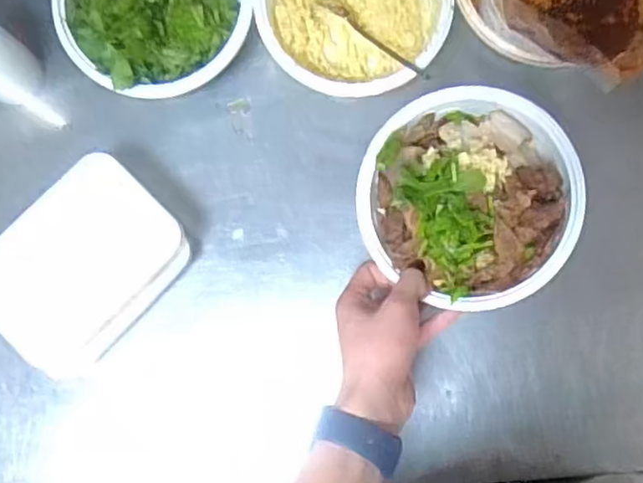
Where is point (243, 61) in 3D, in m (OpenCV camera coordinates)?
(-0.073, -0.171, 0.642)

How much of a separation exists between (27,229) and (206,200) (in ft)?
0.49

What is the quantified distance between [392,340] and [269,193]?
23.3cm

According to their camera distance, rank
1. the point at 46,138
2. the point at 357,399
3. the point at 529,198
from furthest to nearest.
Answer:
the point at 46,138 > the point at 529,198 > the point at 357,399

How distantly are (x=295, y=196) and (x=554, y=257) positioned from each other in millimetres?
247

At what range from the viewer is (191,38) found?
586 mm

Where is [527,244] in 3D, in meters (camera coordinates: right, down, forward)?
(0.159, 0.002, 0.498)

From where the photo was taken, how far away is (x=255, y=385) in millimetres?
606

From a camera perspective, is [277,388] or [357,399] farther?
[277,388]

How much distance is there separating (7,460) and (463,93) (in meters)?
0.52

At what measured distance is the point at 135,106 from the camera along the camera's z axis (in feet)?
2.13

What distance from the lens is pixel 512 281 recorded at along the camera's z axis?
0.50 metres

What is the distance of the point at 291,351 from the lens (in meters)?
0.61

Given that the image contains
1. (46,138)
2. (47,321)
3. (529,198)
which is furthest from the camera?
(46,138)

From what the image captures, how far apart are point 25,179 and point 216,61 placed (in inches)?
8.56

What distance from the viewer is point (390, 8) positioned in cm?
61.1

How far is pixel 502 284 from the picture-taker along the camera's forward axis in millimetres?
496

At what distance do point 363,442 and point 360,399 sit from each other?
0.03 meters

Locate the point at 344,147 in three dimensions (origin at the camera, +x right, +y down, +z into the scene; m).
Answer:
(0.022, -0.089, 0.631)

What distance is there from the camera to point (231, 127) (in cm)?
62.9

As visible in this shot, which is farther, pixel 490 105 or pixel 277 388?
pixel 277 388

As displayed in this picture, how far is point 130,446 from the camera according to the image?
595 mm
